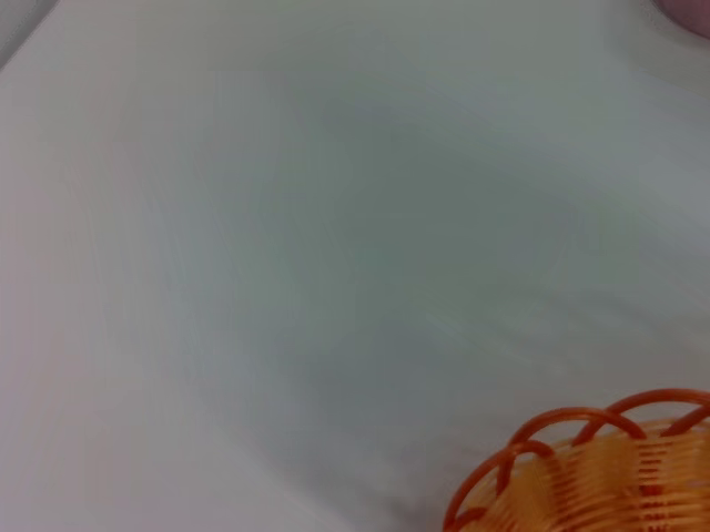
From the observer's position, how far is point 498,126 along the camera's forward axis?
0.896 feet

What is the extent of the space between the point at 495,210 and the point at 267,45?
0.122 meters

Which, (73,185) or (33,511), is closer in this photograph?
(33,511)

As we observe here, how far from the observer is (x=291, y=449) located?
234mm

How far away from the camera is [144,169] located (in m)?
0.277

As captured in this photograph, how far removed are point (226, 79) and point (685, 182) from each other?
0.188 m

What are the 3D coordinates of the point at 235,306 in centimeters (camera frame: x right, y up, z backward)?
(-4.2, -1.4, -25.4)

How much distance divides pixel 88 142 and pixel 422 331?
6.26 inches

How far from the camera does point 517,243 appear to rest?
0.255m

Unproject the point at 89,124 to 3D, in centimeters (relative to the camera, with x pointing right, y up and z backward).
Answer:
(-10.8, 6.1, -28.6)

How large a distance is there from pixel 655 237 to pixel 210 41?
7.86 inches

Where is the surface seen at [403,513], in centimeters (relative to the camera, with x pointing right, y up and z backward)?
(1.8, -8.1, -22.5)

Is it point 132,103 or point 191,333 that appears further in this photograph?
point 132,103

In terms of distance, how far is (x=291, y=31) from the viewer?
296 mm

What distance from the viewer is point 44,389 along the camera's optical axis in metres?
0.248

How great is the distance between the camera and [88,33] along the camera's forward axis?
0.993 ft

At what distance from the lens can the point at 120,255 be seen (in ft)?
0.867

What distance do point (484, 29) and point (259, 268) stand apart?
0.462 ft

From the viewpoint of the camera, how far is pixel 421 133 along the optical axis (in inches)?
10.80

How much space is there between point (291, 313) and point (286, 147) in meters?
0.071
